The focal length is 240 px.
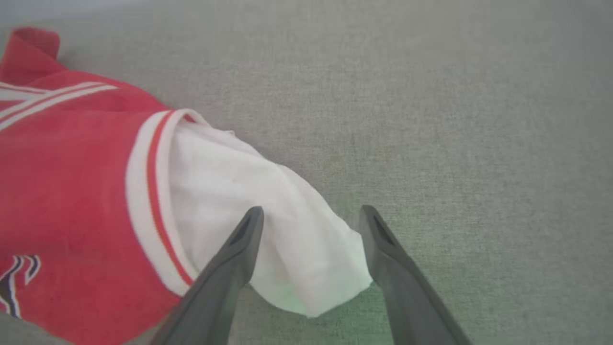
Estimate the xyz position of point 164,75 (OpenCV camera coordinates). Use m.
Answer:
(-0.115, -0.079, 0.192)

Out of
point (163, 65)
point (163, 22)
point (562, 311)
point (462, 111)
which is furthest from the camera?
point (163, 22)

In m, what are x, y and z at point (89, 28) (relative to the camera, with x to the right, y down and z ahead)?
(-0.230, -0.153, 0.241)

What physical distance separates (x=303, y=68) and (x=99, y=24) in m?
0.239

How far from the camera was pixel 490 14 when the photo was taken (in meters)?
0.213

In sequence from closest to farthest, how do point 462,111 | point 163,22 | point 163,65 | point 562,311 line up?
point 562,311, point 462,111, point 163,65, point 163,22

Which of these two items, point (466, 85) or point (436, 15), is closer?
point (466, 85)

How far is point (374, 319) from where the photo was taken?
4.77 inches

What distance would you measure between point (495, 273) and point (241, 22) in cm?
26.9

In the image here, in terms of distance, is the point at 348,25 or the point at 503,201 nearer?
the point at 503,201

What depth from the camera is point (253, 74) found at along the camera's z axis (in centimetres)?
18.5

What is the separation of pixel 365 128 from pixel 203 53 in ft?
0.495

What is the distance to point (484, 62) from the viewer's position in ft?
0.604

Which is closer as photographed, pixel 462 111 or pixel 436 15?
pixel 462 111

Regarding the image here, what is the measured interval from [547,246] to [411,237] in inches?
3.00

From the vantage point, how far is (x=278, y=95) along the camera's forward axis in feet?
0.573

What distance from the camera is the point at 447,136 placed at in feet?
0.507

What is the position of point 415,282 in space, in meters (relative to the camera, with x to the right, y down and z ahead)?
(0.031, 0.032, 0.067)

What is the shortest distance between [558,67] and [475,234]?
173 millimetres

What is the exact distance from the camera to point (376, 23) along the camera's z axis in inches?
8.20

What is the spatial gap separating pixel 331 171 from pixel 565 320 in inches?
5.75

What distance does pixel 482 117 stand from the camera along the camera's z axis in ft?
0.527

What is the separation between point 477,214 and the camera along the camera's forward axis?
0.135 meters
